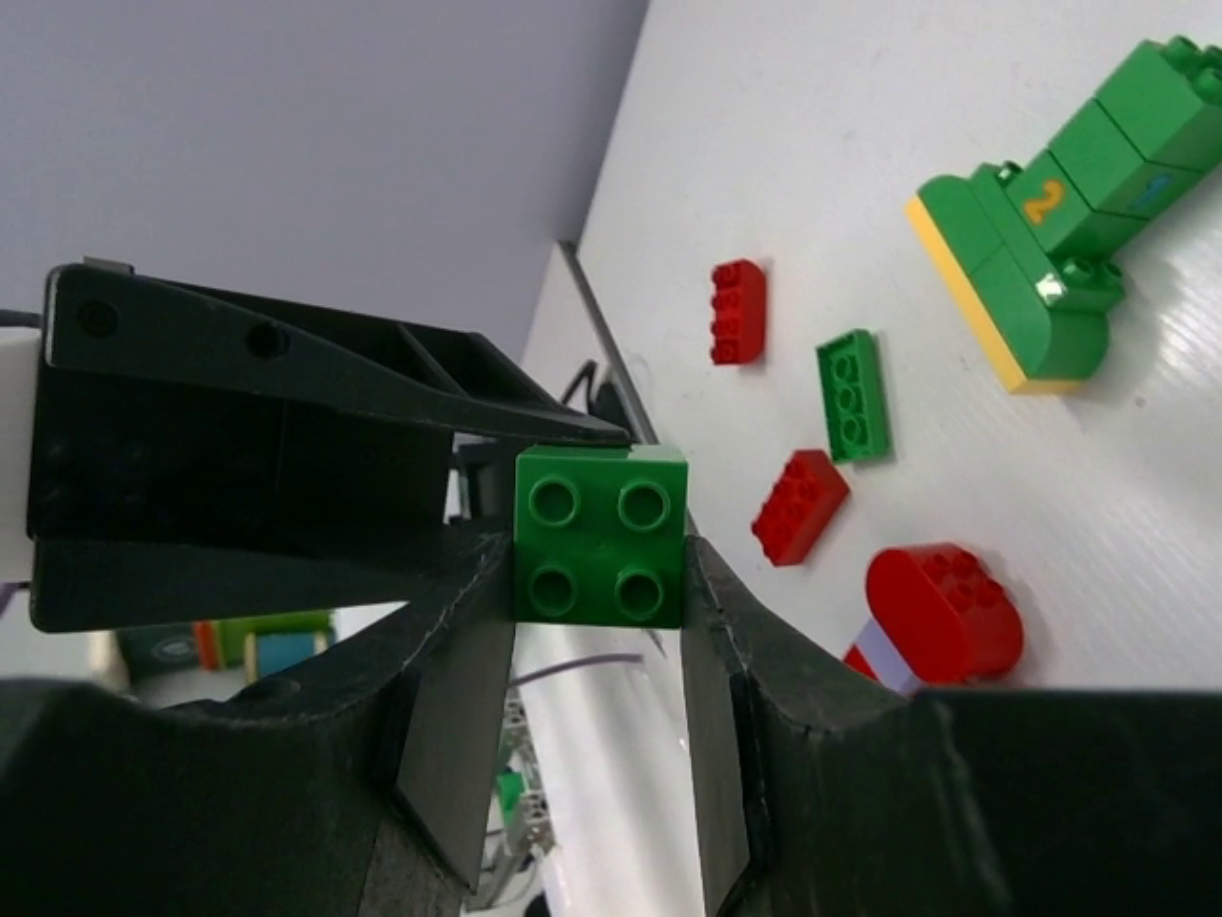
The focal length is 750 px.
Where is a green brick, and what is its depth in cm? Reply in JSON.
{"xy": [600, 514], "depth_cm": 13.7}
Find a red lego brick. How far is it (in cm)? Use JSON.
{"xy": [808, 495], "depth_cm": 39.2}
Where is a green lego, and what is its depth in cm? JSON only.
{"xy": [854, 405], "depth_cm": 37.2}
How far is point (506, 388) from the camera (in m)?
0.198
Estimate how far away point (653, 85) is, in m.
0.581
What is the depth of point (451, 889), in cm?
9.2
